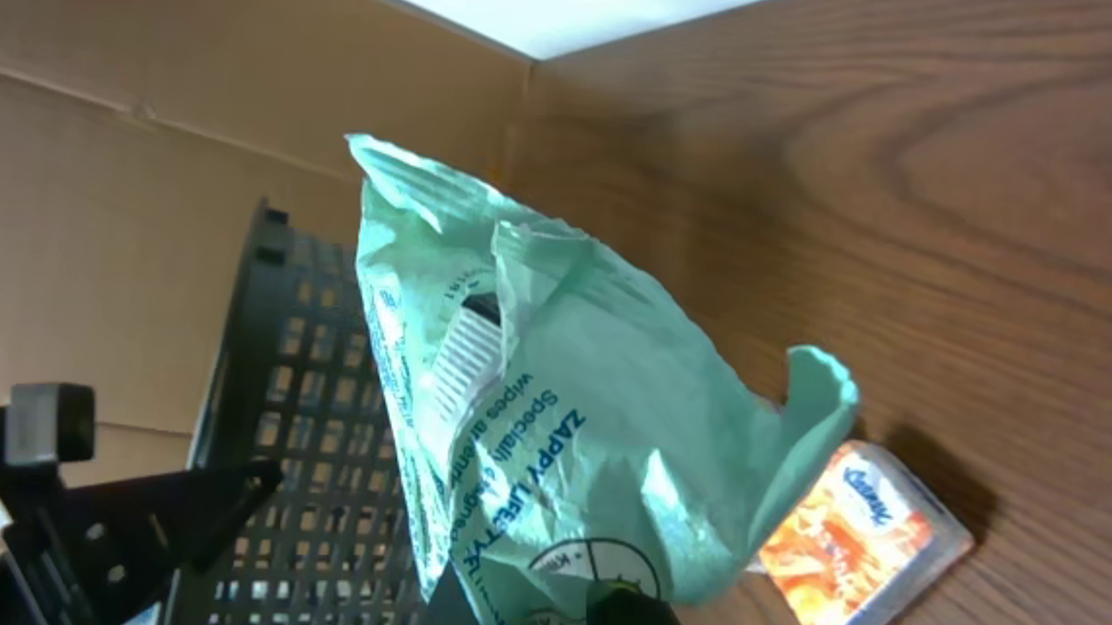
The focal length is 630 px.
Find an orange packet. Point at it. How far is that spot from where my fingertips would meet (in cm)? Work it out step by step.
Where the fingertips would meet: at (522, 573), depth ≈ 9.5 cm
Orange packet: at (869, 538), depth ≈ 25.1 cm
Forward = object depth − fingertip depth = 25.1 − 9.5 = 15.6 cm
Right of the fingertips ≈ 13.8 cm
Down from the fingertips ≈ 4.4 cm
Distance = √(forward² + right² + down²) = √(15.6² + 13.8² + 4.4²) = 21.3 cm
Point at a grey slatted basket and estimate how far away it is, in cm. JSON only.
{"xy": [298, 614], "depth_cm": 53.1}
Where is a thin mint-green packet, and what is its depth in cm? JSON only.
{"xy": [604, 470], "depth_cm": 7.9}
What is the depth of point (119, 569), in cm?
29.1
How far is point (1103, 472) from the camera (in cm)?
21.2
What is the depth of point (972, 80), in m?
0.283
